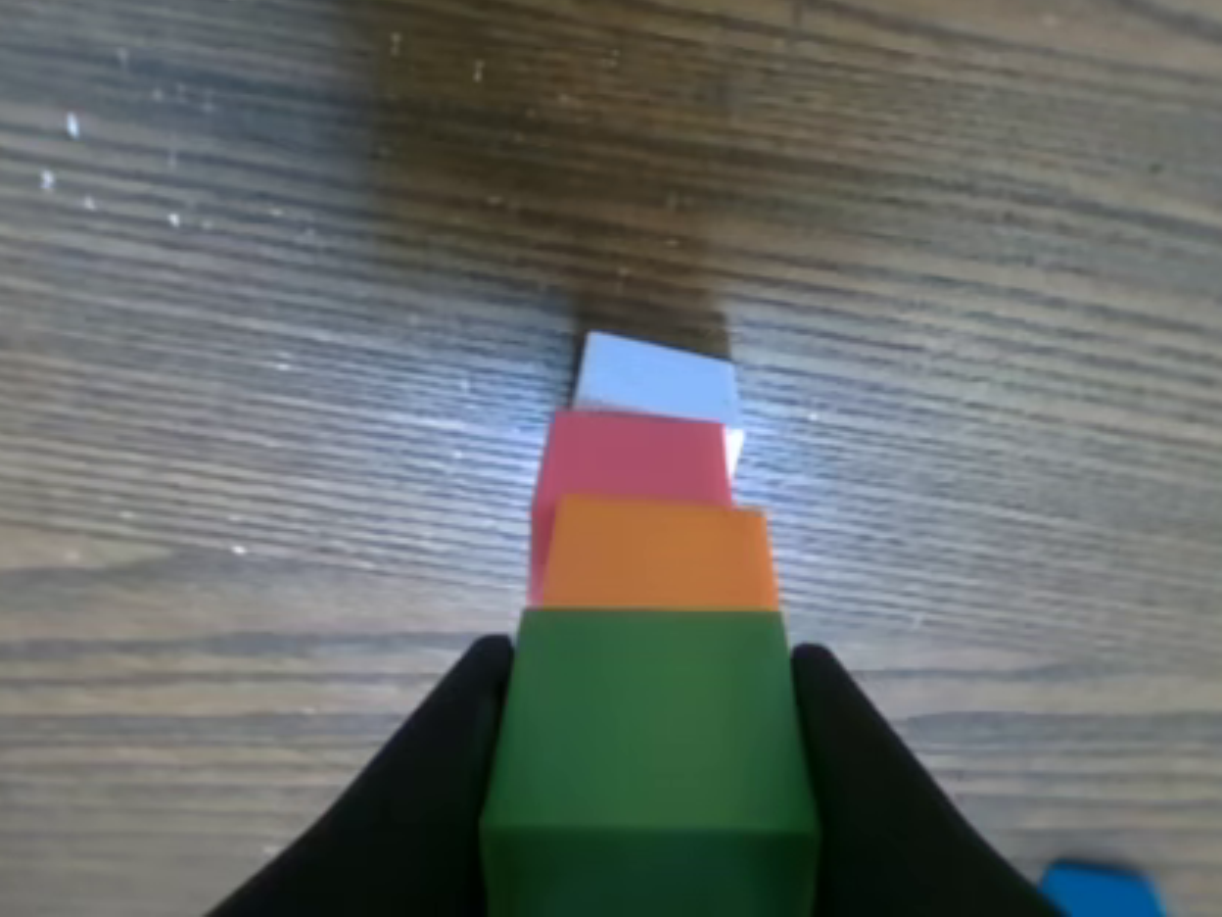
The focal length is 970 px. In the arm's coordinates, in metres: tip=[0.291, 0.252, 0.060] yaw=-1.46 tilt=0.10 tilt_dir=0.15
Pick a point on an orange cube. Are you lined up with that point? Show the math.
Orange cube: at (656, 556)
Spot straight below the gripper: (652, 516)
Gap right in the image ~ 0.000 m
Gap up in the image ~ 0.011 m, ignoring height (the point only appears below the landing spot because of the viewpoint)
Image right, in the arm's axes = (cos(yaw), sin(yaw)) = (cos(-1.46), sin(-1.46)) = (0.111, -0.994)
Image up, in the arm's axes = (-sin(yaw), cos(yaw)) = (0.994, 0.111)
Move = gap right * image right + gap up * image up = 0.000 * (0.111, -0.994) + 0.011 * (0.994, 0.111) = (0.011, 0.001) m
Target = tip + move = (0.291, 0.252) + (0.011, 0.001) = (0.302, 0.253) m
Distance to move = sqrt(0.011**2 + 0.001**2) = 0.011 m
Lined up (within 0.02 m)? 0.011 < 0.02, so yes
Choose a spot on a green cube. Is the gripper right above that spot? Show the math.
Green cube: at (650, 739)
Spot straight below the gripper: (652, 516)
Gap right in the image ~ 0.000 m
Gap up in the image ~ 0.011 m, ignoring height (the point only appears below the landing spot because of the viewpoint)
Image right, in the arm's axes = (cos(yaw), sin(yaw)) = (cos(-1.46), sin(-1.46)) = (0.111, -0.994)
Image up, in the arm's axes = (-sin(yaw), cos(yaw)) = (0.994, 0.111)
Move = gap right * image right + gap up * image up = 0.000 * (0.111, -0.994) + 0.011 * (0.994, 0.111) = (0.011, 0.001) m
Target = tip + move = (0.291, 0.252) + (0.011, 0.001) = (0.302, 0.253) m
Distance to move = sqrt(0.011**2 + 0.001**2) = 0.011 m
Lined up (within 0.02 m)? 0.011 < 0.02, so yes
